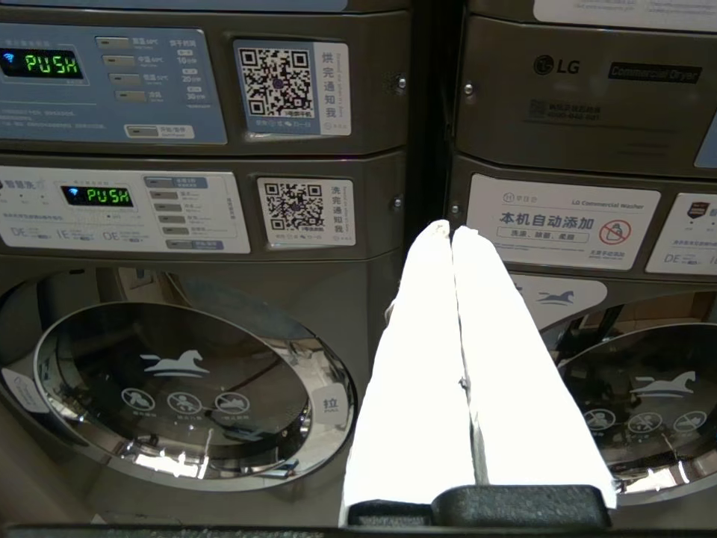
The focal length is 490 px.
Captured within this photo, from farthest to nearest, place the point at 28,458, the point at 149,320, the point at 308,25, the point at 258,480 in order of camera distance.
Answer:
the point at 28,458, the point at 258,480, the point at 149,320, the point at 308,25

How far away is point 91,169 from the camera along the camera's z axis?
52.5cm

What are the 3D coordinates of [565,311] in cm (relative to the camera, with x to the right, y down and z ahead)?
(26.0, 5.3, 59.5)

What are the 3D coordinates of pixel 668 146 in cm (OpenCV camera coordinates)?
(29.3, -11.6, 43.9)

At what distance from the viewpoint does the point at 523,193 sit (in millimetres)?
499

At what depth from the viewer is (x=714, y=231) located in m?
0.492

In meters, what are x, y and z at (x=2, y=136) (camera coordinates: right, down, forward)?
(-0.341, -0.128, 0.510)

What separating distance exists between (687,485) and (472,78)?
33.30 inches

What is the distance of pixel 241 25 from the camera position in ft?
1.385

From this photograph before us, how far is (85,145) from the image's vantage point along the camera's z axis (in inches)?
19.96

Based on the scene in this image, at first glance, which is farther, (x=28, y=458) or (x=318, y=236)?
(x=28, y=458)

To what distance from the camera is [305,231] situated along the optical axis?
1.853 ft

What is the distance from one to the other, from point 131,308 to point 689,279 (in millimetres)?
702

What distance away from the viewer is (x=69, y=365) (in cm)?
78.7

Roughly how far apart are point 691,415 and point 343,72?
735mm

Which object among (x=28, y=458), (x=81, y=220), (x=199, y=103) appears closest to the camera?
(x=199, y=103)

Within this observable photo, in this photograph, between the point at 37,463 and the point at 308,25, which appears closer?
the point at 308,25

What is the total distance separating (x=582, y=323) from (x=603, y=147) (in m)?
0.256

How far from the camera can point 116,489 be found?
3.420 feet

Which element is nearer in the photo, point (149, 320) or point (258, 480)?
point (149, 320)

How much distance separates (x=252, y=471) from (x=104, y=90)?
69.4 centimetres

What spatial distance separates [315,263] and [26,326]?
44.5 centimetres

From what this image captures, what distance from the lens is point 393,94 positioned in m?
0.471
